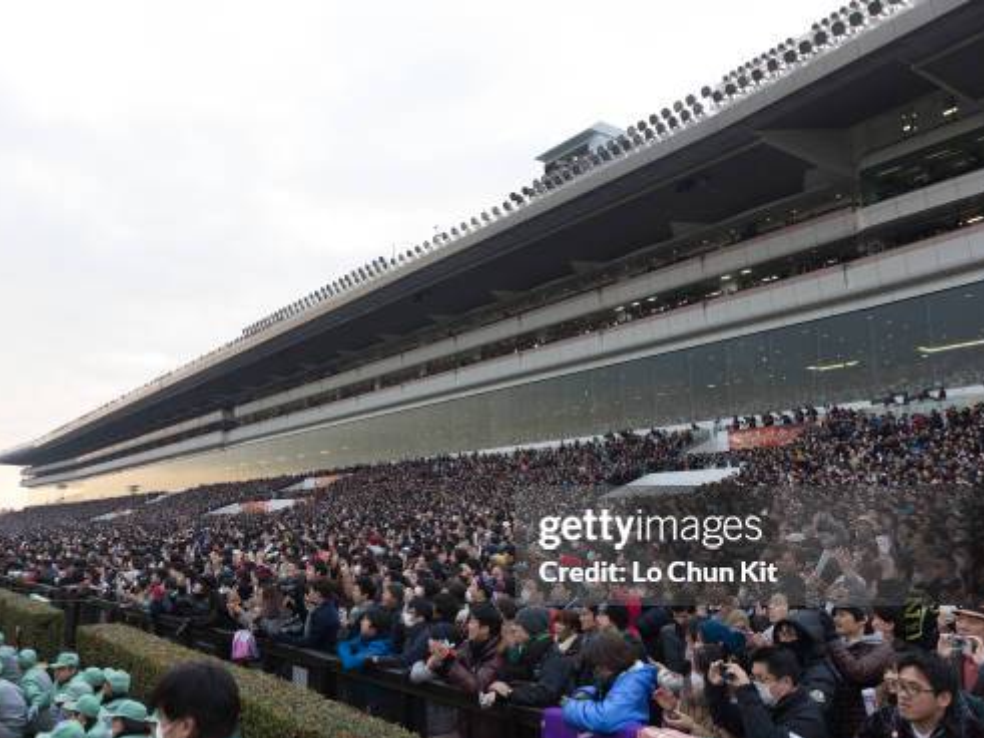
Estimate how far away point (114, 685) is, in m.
5.62
